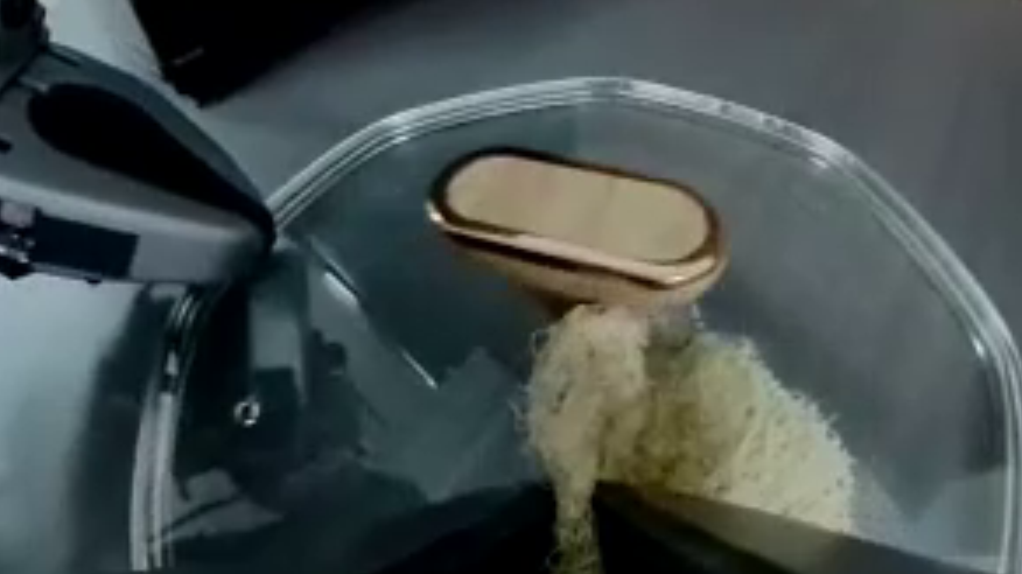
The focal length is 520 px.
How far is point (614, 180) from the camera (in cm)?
12.9
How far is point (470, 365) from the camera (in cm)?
17.1
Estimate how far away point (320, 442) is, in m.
0.151
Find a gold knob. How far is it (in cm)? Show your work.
Position in the image: (575, 222)
Opposite edges: (427, 208), (721, 269)
Size in the image = sqrt((721 - 427)^2 + (269 - 208)^2) = 300 px
Physical size ≈ 7.1 cm
Distance from the camera = focal length * physical size / size in the image = 520 * 7.1 / 300 = 12.3 cm
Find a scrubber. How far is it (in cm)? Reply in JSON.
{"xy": [677, 425], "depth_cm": 11.0}
